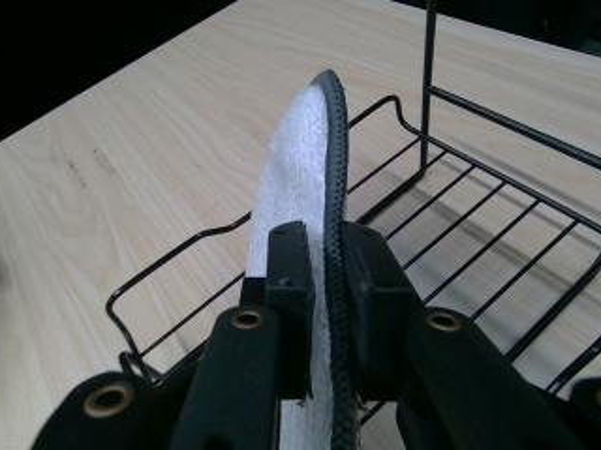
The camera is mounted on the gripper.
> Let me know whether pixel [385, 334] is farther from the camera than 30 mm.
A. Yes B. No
A.
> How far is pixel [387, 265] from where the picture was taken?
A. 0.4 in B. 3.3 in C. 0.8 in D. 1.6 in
B.
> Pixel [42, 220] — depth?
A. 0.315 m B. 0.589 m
A.
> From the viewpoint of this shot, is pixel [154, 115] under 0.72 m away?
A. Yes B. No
A.
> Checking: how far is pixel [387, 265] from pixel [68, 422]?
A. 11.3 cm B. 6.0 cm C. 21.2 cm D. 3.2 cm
B.
